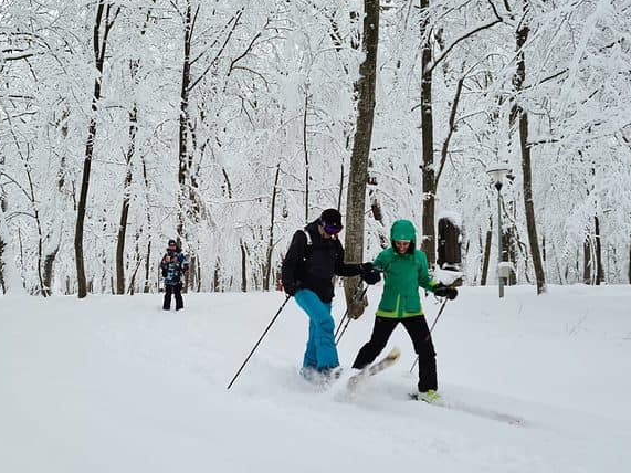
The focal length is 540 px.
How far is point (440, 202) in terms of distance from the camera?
23708 mm

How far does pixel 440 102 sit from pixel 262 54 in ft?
21.6

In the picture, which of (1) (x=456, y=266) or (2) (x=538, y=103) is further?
(2) (x=538, y=103)

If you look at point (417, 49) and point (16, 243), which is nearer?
point (417, 49)

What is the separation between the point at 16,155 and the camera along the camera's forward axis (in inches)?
778

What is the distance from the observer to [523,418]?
4.64 m

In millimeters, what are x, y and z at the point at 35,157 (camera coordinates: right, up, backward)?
(-10076, 2846, -18951)

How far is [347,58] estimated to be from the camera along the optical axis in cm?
1367

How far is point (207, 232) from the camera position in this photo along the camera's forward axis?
20894 millimetres

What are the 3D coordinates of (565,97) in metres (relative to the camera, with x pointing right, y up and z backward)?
(2.17, 1.20, -5.06)

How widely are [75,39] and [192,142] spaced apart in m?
7.08

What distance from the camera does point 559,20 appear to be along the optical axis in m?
5.69

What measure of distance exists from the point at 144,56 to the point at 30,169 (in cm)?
621

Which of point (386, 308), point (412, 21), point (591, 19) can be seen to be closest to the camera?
point (591, 19)

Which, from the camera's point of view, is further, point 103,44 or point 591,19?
point 103,44

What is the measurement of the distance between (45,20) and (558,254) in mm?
23844

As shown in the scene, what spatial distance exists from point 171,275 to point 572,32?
9.22 metres

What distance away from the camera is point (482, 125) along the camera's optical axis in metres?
20.5

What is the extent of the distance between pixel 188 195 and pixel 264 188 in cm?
520

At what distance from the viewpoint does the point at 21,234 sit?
29.6 m

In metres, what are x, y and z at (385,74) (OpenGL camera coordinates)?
(1.87, 4.43, -15.52)

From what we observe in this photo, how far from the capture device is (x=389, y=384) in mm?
5627

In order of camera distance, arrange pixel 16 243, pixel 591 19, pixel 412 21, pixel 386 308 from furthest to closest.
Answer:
1. pixel 16 243
2. pixel 412 21
3. pixel 386 308
4. pixel 591 19
